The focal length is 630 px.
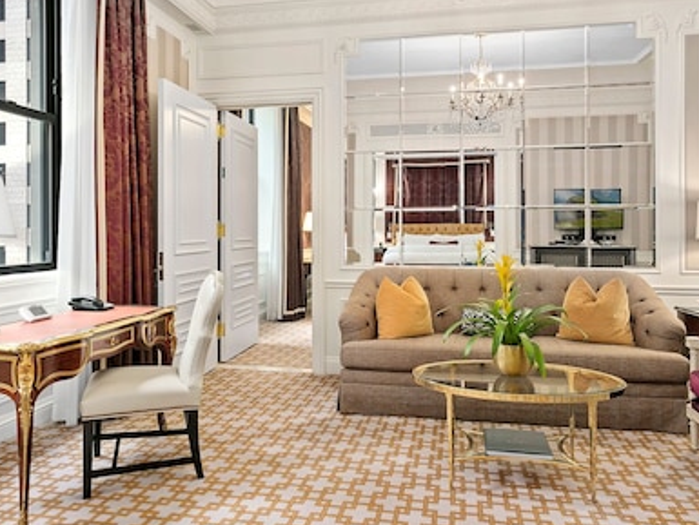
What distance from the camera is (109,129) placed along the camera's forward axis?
417 cm

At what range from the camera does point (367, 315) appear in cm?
452

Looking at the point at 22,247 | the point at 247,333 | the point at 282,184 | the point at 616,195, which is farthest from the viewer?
the point at 282,184

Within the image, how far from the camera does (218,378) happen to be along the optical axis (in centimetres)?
525

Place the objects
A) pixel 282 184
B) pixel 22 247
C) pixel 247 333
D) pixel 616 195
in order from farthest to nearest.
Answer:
pixel 282 184 > pixel 247 333 > pixel 616 195 > pixel 22 247

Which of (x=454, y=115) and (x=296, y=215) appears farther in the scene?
(x=296, y=215)

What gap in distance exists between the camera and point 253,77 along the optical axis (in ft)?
18.1

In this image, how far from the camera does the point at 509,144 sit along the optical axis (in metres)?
5.08

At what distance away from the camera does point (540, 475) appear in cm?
325

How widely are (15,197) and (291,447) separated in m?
2.41

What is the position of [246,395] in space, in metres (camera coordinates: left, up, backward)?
(0.78, -0.99, -4.74)

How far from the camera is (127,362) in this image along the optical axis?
424 cm

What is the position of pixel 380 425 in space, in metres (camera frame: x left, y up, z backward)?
(-0.20, -1.04, -4.06)

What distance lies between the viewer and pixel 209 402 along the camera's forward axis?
454cm

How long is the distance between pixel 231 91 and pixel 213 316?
9.94 ft

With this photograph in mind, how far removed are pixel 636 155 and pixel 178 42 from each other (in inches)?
153

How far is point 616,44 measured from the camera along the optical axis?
483 centimetres

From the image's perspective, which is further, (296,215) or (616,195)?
(296,215)

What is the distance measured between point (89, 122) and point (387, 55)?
8.32ft

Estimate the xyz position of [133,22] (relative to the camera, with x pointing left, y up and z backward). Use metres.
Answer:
(1.57, 1.74, -4.47)

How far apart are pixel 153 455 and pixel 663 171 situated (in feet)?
13.4

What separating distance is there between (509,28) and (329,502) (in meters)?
3.85

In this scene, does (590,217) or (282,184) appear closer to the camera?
(590,217)
